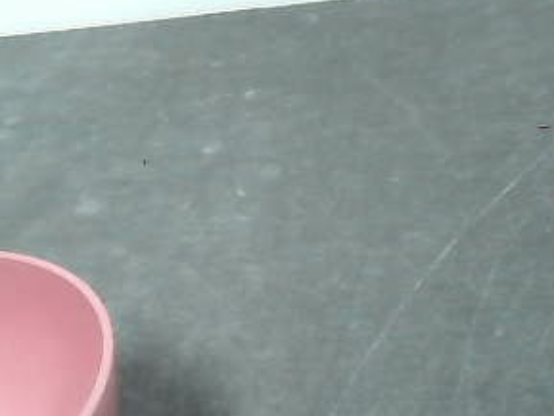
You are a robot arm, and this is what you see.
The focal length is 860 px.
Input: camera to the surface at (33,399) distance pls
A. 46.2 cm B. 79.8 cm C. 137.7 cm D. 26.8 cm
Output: D
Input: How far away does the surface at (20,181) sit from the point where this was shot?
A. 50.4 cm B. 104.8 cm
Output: A
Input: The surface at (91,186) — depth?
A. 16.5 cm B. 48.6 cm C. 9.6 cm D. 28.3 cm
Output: B
